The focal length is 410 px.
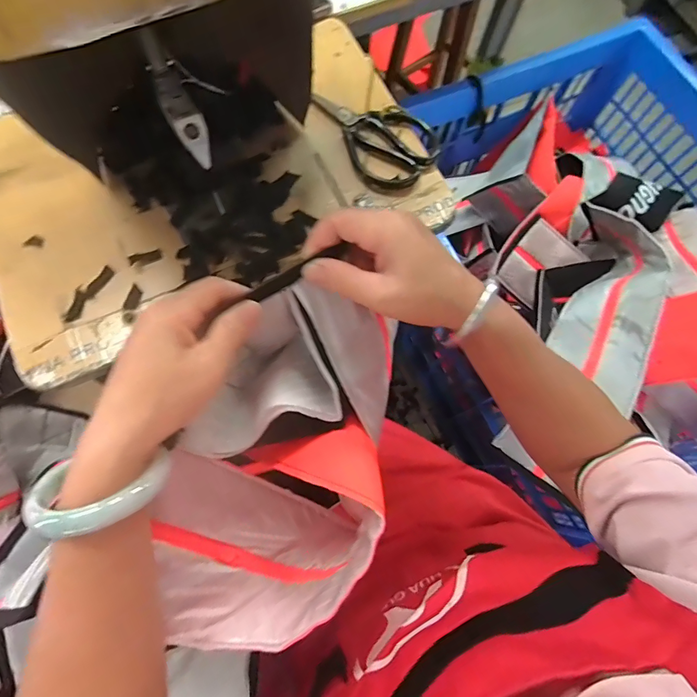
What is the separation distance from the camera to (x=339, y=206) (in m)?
0.454

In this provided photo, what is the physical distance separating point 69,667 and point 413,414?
95.0 centimetres

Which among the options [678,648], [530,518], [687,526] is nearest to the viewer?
[678,648]

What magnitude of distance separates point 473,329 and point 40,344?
0.402 metres

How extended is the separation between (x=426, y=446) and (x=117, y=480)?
440 millimetres

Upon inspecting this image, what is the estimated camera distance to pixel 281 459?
316mm

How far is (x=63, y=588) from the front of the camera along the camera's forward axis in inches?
8.49

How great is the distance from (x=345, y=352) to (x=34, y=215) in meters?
0.383

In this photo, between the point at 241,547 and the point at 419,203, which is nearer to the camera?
the point at 241,547

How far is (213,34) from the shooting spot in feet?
1.544

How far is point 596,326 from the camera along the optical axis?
23.98 inches

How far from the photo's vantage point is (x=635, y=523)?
282mm

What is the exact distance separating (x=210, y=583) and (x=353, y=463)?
0.143 metres

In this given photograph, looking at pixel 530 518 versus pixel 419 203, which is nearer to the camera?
pixel 419 203

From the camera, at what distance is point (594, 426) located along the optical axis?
330 millimetres

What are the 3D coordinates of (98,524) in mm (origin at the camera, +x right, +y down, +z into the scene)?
(-131, 92, 213)

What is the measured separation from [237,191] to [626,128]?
87.9cm

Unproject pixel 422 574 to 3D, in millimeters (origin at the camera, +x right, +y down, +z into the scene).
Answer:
(83, 253, 456)

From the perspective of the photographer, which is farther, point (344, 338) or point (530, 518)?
point (530, 518)

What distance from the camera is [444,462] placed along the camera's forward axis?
553 millimetres

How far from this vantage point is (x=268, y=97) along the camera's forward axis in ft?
1.582

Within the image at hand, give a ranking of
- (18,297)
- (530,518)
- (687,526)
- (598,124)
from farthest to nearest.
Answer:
(598,124)
(530,518)
(18,297)
(687,526)

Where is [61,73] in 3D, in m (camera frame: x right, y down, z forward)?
(-0.307, -0.295, 0.436)
